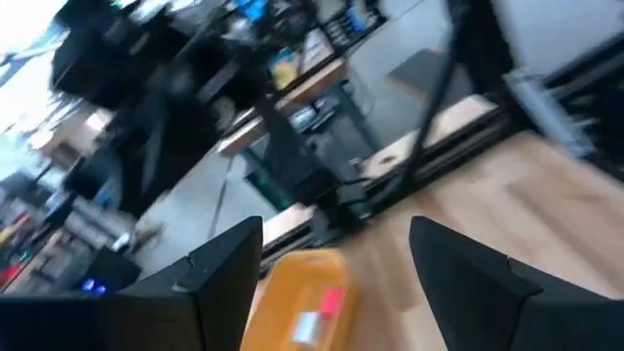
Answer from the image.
[request] What's the camera's distance to the spot at x=469, y=61 (inches)? Roughly is fine.
[reply] 19
[request] What's the camera's distance to the spot at x=428, y=275 (inches)? Roughly is fine.
[reply] 4
[request] What's the camera's distance to the spot at x=578, y=234 (inches)? Roughly is fine.
[reply] 15
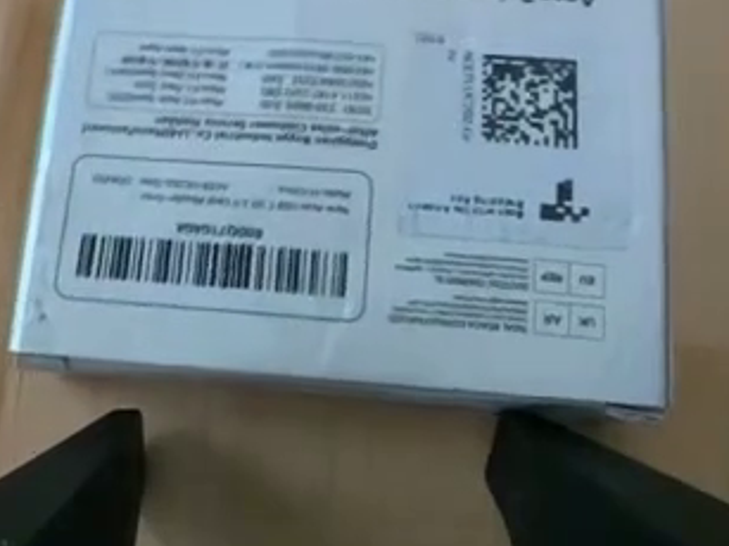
[request] What's the camera's distance to the spot at x=611, y=388 (inches)? Roughly is fine.
[reply] 3
[request] What's the camera's distance to the spot at x=203, y=136 (inches)? Roughly is fine.
[reply] 4
[request] What's the camera's distance to the spot at x=611, y=530 (inches)? Roughly is fine.
[reply] 3
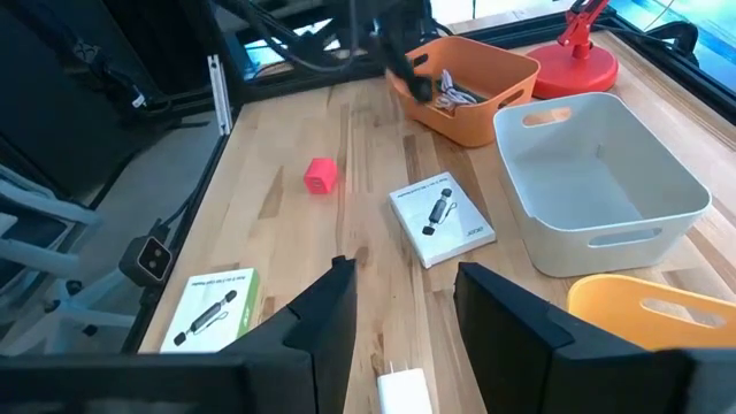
[request] What's the camera's distance to the spot at x=380, y=155 (inches)? Roughly is fine.
[reply] 22
[request] What's the camera's distance to the spot at x=390, y=205 (inches)? Roughly is fine.
[reply] 19
[request] What's the camera's distance to the spot at x=79, y=183 (inches)? Roughly is fine.
[reply] 84
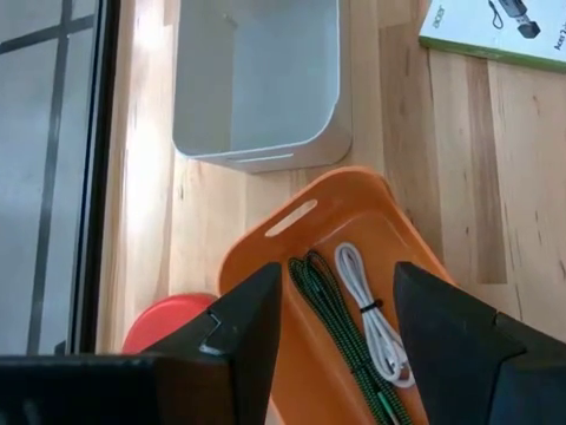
[request] What's the camera's distance to the spot at x=56, y=294 (inches)? Roughly is fine.
[reply] 70
[request] What's the camera's distance to the spot at x=111, y=175 (inches)? Roughly is fine.
[reply] 18
[request] What's the camera's distance to the spot at x=449, y=137 (inches)? Roughly is fine.
[reply] 12
